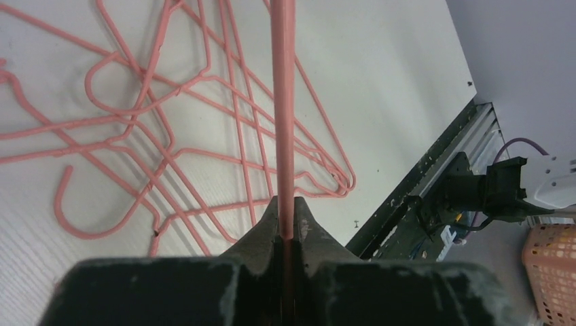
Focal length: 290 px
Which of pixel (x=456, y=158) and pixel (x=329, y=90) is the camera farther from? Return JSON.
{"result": "pixel (x=456, y=158)"}

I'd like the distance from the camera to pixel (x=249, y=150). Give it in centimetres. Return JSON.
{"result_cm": 31.5}

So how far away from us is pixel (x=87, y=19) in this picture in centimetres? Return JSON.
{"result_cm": 23.8}

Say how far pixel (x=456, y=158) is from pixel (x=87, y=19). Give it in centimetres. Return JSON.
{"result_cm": 58.5}

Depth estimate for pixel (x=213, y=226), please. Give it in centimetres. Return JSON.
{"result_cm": 28.6}

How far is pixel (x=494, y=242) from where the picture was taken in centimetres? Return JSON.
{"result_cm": 63.5}

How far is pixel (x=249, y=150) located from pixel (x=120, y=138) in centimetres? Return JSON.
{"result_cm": 12.1}

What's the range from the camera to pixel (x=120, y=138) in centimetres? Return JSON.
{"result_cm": 24.4}

